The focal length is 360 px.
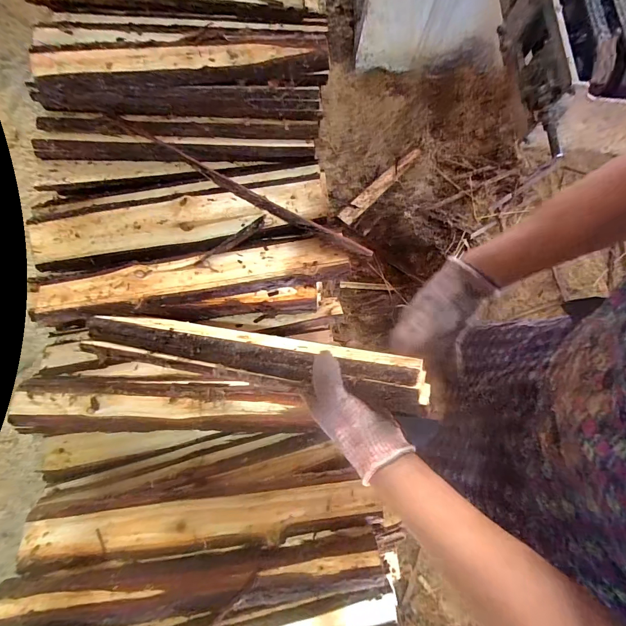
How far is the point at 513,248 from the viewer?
0.419 meters

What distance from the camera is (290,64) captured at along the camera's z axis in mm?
621

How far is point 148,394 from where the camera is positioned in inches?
21.75

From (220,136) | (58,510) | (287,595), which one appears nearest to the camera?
(287,595)

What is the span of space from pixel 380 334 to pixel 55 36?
3.655 feet

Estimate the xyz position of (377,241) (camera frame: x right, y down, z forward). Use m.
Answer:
(0.252, -0.278, 1.405)

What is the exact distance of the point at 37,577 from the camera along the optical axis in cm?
47.0

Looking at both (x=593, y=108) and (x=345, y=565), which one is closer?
(x=345, y=565)

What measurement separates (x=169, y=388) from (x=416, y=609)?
106.5 cm

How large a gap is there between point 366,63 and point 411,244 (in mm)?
853

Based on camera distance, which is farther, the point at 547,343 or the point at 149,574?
the point at 547,343

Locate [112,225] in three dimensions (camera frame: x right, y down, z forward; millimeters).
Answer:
(-328, -144, 592)

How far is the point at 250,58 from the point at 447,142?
1.262 metres

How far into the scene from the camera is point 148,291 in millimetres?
566

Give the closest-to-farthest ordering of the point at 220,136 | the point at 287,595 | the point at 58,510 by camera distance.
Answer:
the point at 287,595, the point at 58,510, the point at 220,136

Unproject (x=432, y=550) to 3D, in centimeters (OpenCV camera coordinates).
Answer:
(10.4, 20.5, 31.3)

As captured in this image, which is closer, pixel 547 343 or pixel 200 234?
pixel 547 343

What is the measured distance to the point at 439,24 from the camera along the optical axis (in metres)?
1.528

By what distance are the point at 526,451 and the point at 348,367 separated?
0.223m

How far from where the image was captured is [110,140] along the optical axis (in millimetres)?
603

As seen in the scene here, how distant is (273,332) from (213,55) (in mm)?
462

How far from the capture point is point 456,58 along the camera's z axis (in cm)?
164.2

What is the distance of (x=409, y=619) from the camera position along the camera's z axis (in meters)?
1.072
